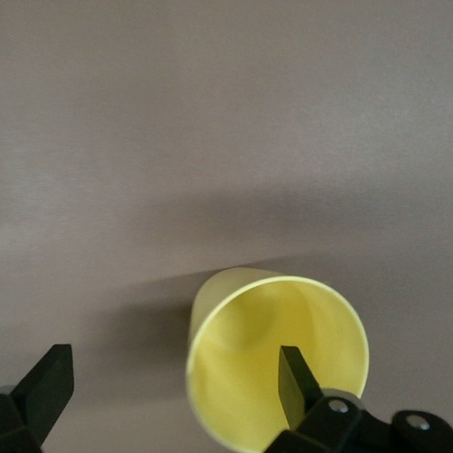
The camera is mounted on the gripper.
Please estimate the fingertips' distance from the yellow cup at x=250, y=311.
A) 0.154 m B) 0.297 m C) 0.080 m
Answer:
C)
